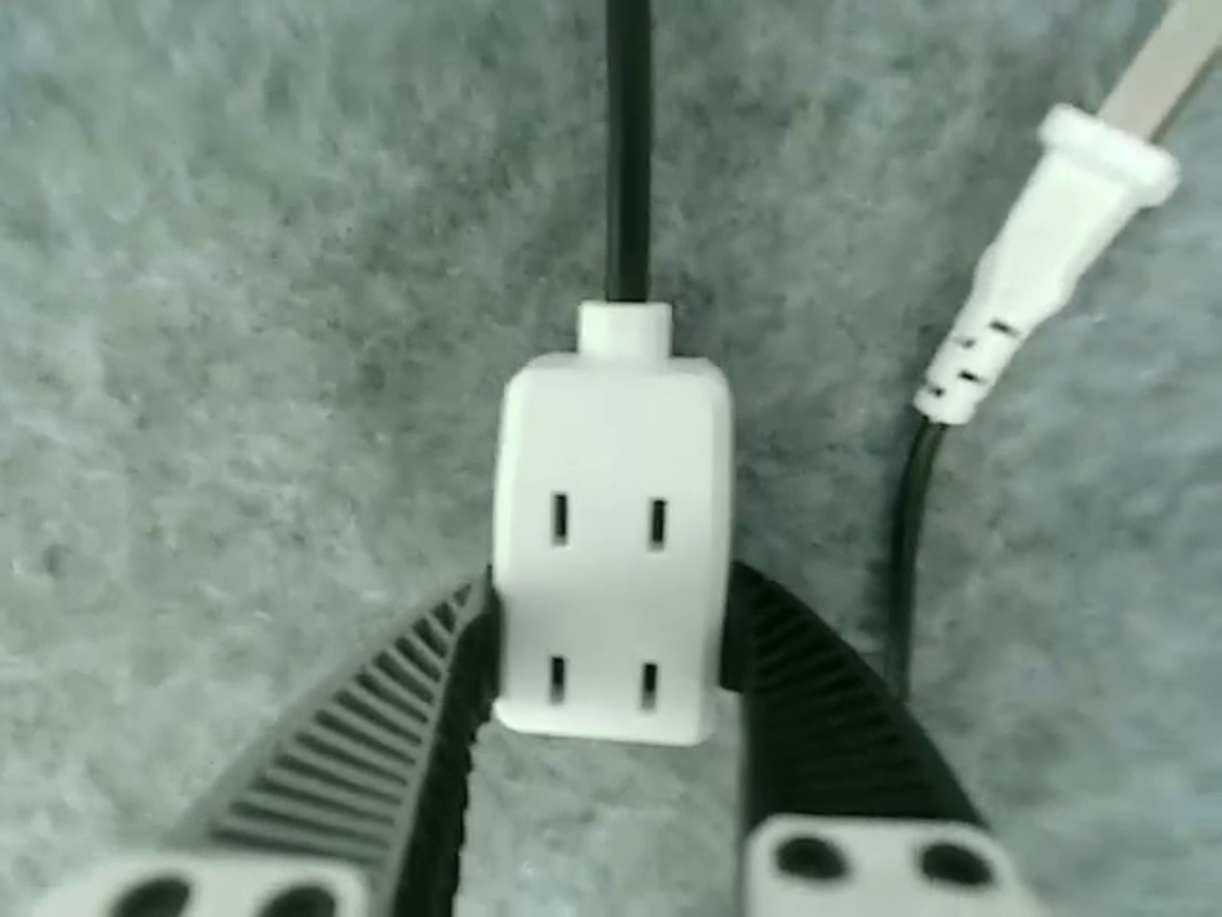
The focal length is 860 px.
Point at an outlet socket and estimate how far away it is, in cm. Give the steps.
Pixel: (611, 497)
Opposite edges: (597, 738), (626, 304)
Apparent span = √((626 - 597)² + (738 - 304)²) = 435 px
Physical span ≈ 5.7 cm
Distance = focal length · physical span / apparent span = 860 · 5.7 / 435 = 11.3 cm
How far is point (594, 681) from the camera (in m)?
0.113
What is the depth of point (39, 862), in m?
0.146
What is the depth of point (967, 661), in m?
0.130
